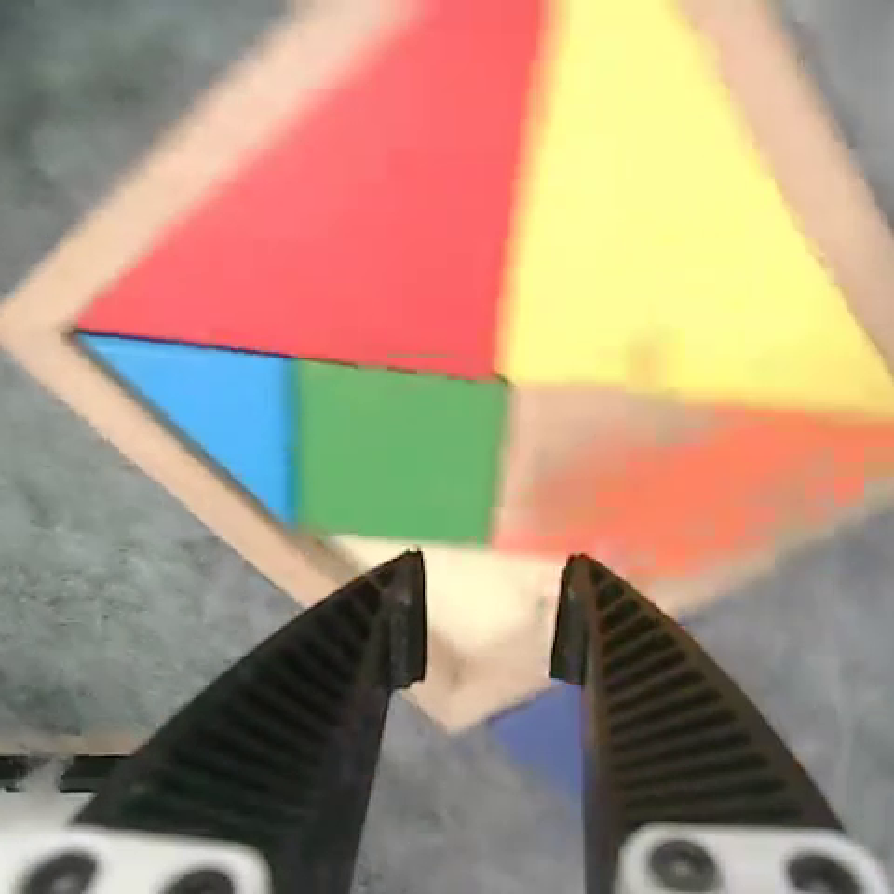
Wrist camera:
Q: Reading this image like a line of English text, which would you reach first, the green square or the blue triangle at x=226, y=399?
a) the blue triangle
b) the green square
A: a) the blue triangle
Q: Moving a pointer leftward across the image, is the yellow triangle at x=665, y=274 reached after the green square?
a) yes
b) no
A: b) no
Q: Asked which side of the yellow triangle at x=665, y=274 the blue triangle at x=226, y=399 is on, which answer would be the truth, right or left?
a) left
b) right
A: a) left
